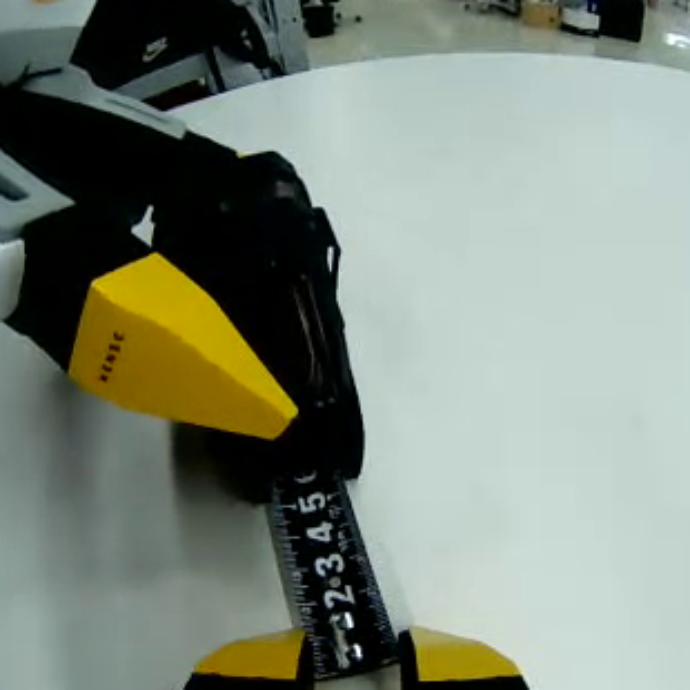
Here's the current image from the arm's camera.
Input: How wide do my fingers need to spread to hold the tape measure? A rough figure will do. Tell me briefly.
Output: The tape measure is roughly 1 inch across.
